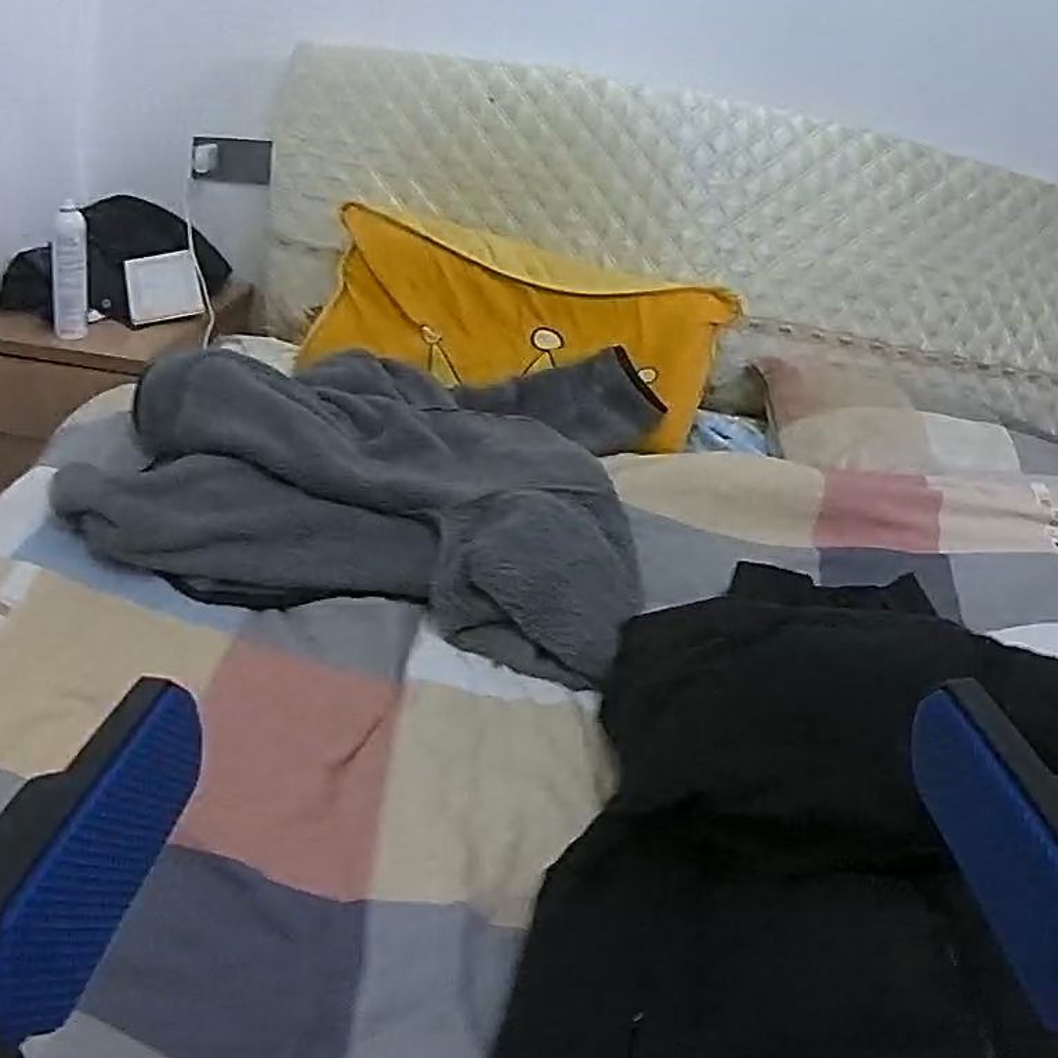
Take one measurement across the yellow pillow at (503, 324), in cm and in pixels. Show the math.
Real span ≈ 59.9 cm
Edges: (337, 282), (711, 377)
Apparent span = sqrt((711 - 337)^2 + (377 - 282)^2) = 386 px
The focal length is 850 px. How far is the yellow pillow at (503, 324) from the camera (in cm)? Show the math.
Depth = focal length * real span / apparent span = 850 * 59.9 / 386 = 131.9 cm
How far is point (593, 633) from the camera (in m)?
0.75
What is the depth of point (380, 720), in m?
0.66
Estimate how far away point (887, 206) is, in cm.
134.6
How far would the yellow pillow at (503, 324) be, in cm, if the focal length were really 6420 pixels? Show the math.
Depth = focal length * real span / apparent span = 6420 * 59.9 / 386 = 996.3 cm
